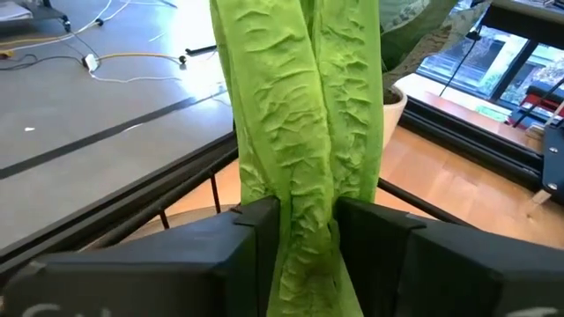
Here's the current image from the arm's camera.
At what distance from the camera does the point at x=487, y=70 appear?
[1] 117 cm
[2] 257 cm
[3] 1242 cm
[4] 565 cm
2
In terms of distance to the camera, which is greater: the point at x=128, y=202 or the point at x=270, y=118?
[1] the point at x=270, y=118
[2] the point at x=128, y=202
2
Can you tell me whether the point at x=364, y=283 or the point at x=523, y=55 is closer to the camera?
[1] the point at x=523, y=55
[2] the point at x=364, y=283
2
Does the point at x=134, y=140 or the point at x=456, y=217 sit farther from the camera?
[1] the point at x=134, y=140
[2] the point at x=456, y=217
1
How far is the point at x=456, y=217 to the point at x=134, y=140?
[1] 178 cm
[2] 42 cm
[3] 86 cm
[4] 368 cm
1
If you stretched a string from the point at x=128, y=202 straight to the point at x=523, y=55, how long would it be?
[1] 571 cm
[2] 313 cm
2
